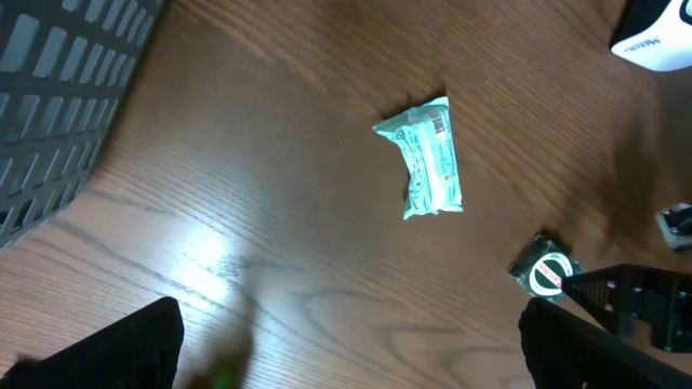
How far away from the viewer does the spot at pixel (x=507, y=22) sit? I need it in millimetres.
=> 380 millimetres
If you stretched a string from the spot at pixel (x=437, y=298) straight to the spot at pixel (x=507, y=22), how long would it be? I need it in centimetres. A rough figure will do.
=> 33 centimetres
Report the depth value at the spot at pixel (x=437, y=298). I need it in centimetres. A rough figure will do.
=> 43 centimetres
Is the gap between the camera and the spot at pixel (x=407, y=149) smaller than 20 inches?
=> yep
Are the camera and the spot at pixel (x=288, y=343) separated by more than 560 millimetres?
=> nope
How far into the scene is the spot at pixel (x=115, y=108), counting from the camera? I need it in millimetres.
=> 306 millimetres
